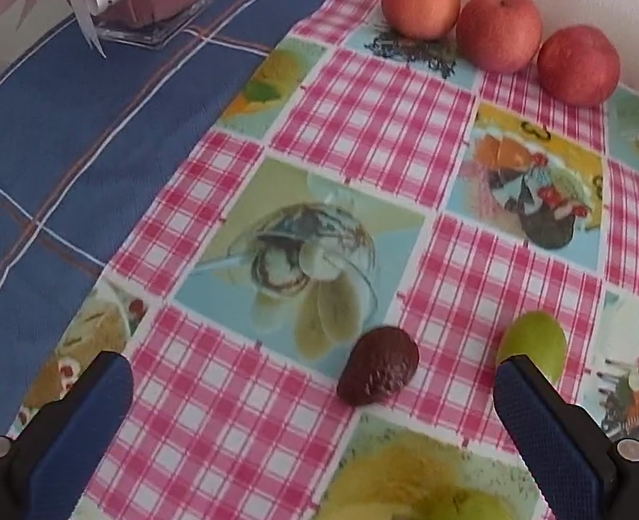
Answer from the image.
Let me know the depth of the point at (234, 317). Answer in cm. 23.6
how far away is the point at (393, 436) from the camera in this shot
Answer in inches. 8.2
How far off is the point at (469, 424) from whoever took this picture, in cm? 21.1
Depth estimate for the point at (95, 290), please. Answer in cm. 24.0
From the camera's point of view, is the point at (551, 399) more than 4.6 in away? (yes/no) no
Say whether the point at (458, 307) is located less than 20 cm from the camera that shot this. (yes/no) no
